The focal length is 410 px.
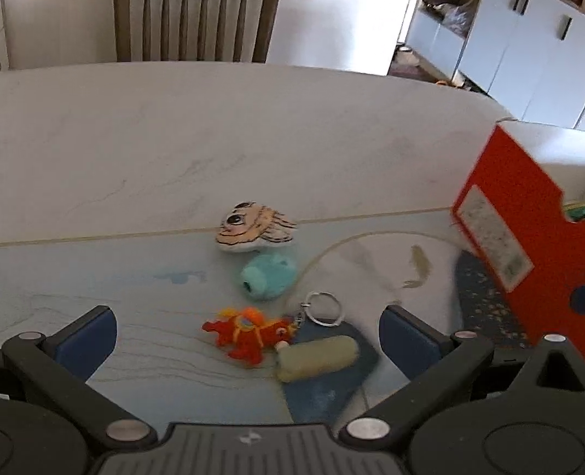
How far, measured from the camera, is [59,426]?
0.06 metres

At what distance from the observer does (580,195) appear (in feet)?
1.56

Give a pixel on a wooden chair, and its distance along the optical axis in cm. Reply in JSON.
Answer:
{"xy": [197, 11], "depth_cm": 98.0}

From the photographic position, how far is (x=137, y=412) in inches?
8.12

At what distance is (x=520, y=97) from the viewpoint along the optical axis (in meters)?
2.05

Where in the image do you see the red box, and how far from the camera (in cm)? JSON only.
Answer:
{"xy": [527, 241], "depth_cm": 30.4}

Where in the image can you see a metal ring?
(323, 310)

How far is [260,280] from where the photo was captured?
0.27 meters

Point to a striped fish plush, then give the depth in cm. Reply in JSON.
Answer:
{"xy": [256, 226], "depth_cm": 28.5}

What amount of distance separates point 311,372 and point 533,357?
0.17 m

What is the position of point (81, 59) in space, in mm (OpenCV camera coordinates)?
(-605, -514, 994)

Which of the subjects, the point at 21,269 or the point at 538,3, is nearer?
the point at 21,269

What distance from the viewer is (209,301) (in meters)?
0.27

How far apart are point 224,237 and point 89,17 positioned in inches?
39.84

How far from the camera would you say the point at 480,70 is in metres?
2.29

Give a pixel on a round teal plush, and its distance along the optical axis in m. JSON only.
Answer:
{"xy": [268, 275], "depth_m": 0.270}

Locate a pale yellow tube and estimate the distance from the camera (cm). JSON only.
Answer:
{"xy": [317, 356], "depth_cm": 23.8}

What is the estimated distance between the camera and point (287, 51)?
4.015 ft

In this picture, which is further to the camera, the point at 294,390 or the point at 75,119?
the point at 75,119

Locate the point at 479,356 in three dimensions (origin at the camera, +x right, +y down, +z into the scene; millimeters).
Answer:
(45, 28, 88)

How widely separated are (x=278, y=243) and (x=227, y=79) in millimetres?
293

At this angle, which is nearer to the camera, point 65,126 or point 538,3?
point 65,126

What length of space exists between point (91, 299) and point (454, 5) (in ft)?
10.27
